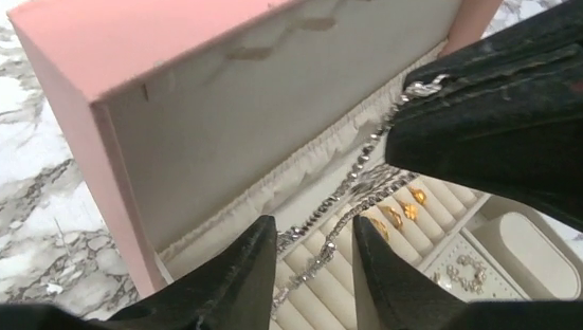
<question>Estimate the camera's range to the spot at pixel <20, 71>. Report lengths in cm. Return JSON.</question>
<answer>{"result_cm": 33.9}</answer>
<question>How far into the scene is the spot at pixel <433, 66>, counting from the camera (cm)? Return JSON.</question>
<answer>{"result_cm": 8.5}</answer>
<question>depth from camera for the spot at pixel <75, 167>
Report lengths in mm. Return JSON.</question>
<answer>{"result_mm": 321}</answer>
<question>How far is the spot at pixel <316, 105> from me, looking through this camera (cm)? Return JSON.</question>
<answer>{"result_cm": 20.5}</answer>
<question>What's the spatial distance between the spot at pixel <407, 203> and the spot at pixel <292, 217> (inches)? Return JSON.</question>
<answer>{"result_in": 3.3}</answer>
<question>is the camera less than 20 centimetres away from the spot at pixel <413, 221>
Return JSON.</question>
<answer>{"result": false}</answer>
